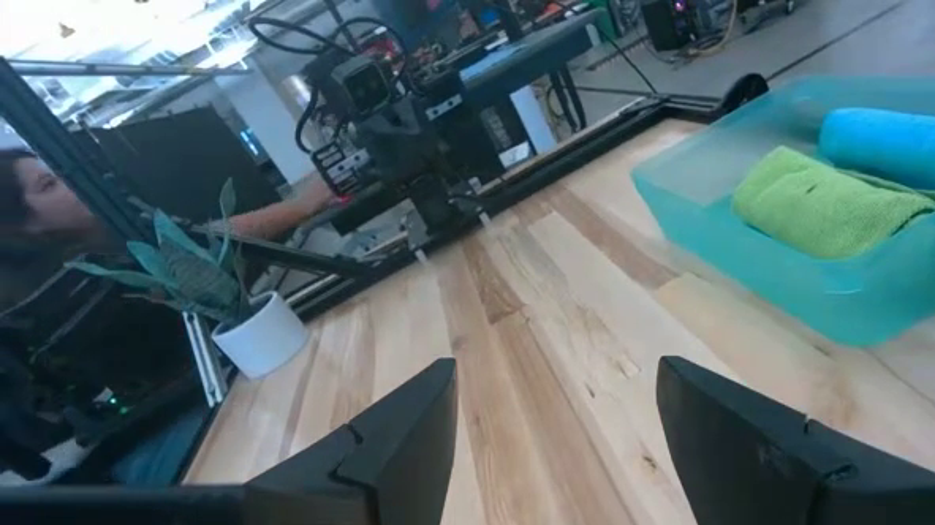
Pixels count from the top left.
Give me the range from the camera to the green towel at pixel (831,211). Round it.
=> approx. 13in
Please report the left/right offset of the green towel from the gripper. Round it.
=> 8in right
